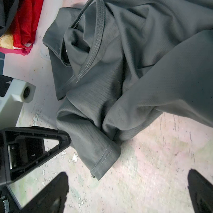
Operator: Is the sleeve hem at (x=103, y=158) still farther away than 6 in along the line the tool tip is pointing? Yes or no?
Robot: no
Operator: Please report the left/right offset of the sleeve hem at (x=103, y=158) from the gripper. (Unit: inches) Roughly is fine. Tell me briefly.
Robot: About 1 in to the left, I think.
